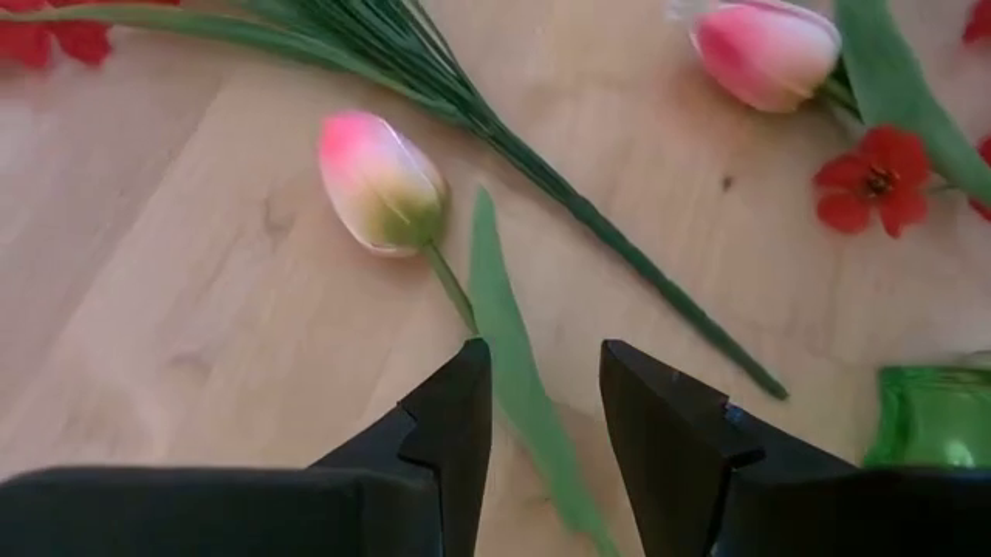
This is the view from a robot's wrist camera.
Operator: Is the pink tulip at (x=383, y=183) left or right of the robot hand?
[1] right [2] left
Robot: [2] left
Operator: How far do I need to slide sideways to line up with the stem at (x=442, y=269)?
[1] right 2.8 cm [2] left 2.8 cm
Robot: [2] left 2.8 cm
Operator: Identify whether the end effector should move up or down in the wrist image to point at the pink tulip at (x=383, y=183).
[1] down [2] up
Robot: [2] up
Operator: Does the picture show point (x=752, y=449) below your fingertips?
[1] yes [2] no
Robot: [1] yes
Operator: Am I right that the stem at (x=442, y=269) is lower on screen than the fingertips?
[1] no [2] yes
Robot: [1] no
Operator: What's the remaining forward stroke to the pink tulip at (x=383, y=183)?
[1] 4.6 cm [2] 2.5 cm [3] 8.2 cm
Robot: [1] 4.6 cm
